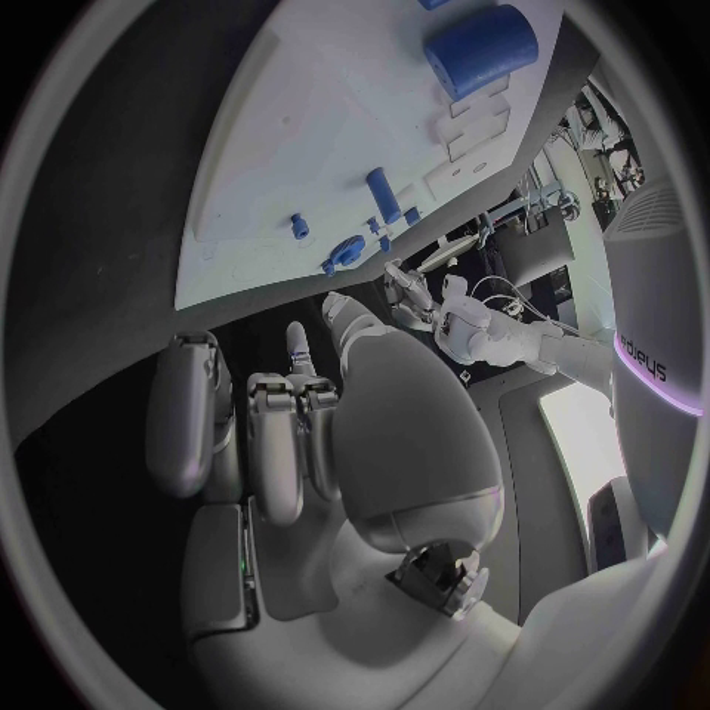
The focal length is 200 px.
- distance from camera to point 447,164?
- about 17.8 centimetres
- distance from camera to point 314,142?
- about 8.6 centimetres
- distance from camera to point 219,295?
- about 19.7 centimetres
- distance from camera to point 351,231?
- about 25.2 centimetres
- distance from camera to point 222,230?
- about 10.1 centimetres
